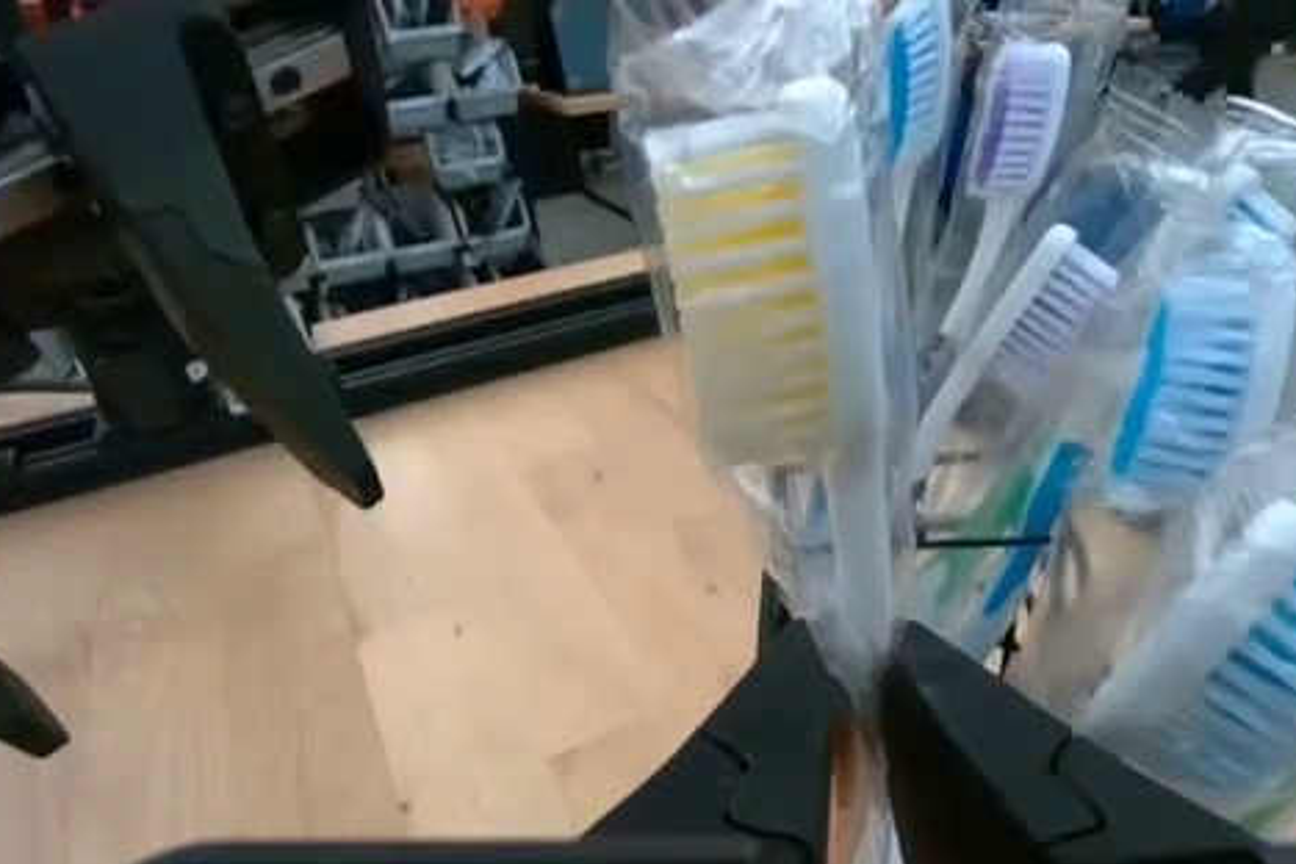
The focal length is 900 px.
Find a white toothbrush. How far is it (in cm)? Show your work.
Location: (1028, 330)
Edge pixels: (969, 338), (1038, 389)
Size in pixels = sqrt((1038 - 969)^2 + (389 - 338)^2) = 86 px
Physical size: about 1.2 cm
Distance from the camera = focal length * physical size / size in pixels = 900 * 1.2 / 86 = 12.6 cm
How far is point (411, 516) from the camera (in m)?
0.374
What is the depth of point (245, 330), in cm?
12.6
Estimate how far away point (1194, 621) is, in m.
0.106
